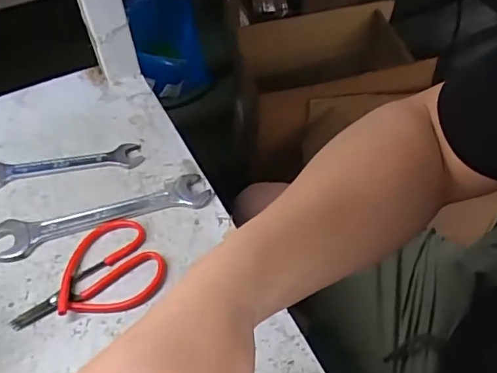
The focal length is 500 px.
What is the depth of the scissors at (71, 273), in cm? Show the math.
Opposite edges: (130, 220), (19, 330)
True size across the view ≈ 13.5 cm
Apparent size = √((130 − 19)² + (330 − 220)²) = 156 px
Distance from the camera = focal length × true size ÷ apparent size = 500 × 13.5 ÷ 156 = 43.3 cm
